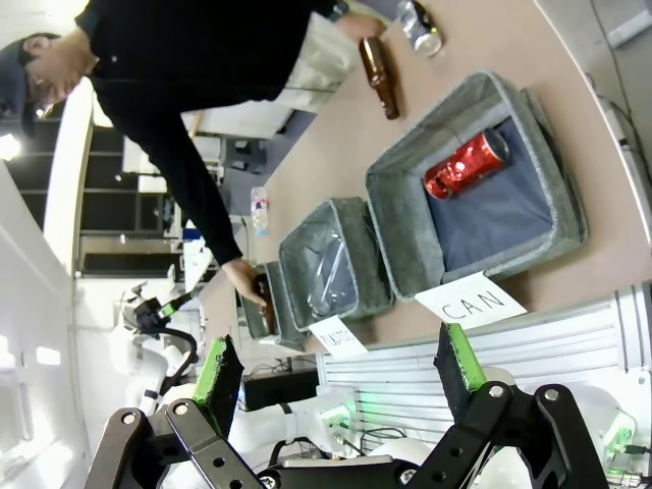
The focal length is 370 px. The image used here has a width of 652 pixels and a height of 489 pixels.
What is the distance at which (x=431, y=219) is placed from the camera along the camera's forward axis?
57.9 cm

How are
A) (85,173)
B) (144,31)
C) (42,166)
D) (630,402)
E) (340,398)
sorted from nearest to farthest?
(630,402)
(144,31)
(340,398)
(42,166)
(85,173)

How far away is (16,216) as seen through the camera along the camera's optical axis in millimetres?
2641

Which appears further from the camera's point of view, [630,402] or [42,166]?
[42,166]

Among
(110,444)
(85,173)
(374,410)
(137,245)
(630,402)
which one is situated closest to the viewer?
(110,444)

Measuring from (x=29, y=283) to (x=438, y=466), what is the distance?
4.297m

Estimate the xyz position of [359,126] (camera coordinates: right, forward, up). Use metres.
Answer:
(0.072, 0.776, 0.273)

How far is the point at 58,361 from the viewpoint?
3801 mm

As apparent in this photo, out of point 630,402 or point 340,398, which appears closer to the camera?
point 630,402

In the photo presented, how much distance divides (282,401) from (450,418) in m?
1.485

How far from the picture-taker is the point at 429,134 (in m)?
0.509

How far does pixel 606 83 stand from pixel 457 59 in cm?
94.9

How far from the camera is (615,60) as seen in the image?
2.931 feet

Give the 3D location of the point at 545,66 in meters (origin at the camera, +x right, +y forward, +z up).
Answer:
(0.288, 0.386, 0.244)

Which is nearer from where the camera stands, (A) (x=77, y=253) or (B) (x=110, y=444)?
(B) (x=110, y=444)

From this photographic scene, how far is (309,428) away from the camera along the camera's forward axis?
1.025 meters

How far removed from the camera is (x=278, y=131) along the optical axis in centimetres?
345.5

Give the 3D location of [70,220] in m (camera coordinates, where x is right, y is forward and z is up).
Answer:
(-3.973, 4.845, 0.500)

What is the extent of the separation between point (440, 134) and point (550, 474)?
50.5 centimetres

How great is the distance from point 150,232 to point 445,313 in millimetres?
6550

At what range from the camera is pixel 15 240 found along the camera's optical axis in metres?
2.637

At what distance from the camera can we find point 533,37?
394mm

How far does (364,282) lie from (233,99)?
1.881ft
